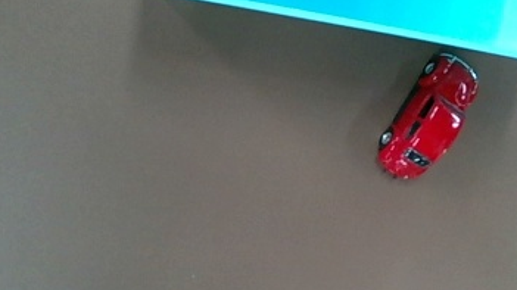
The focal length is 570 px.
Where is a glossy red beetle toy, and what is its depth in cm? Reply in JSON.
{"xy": [424, 127], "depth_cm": 44.5}
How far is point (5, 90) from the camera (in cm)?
38.1
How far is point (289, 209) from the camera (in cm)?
46.2
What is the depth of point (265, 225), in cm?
45.8
